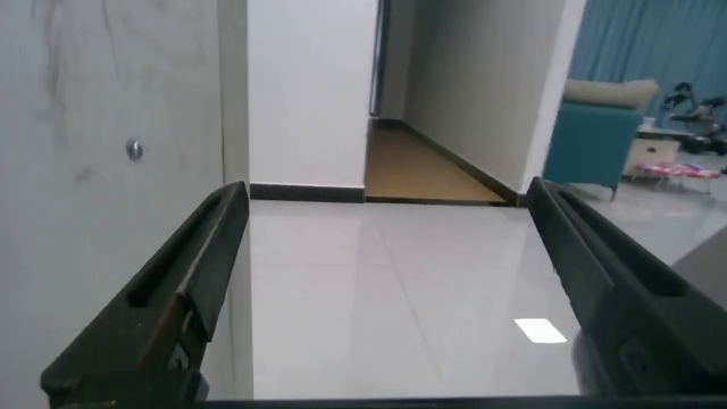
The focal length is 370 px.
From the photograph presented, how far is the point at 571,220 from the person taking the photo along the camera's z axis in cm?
9.5
